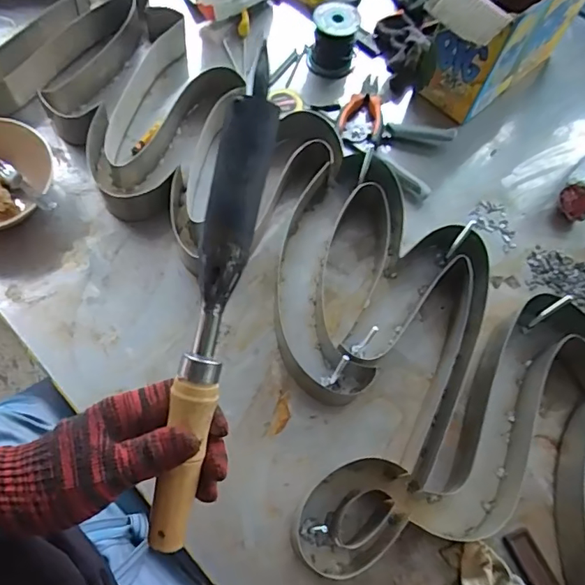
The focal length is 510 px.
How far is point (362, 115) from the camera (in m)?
0.734
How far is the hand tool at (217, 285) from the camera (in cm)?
32.1
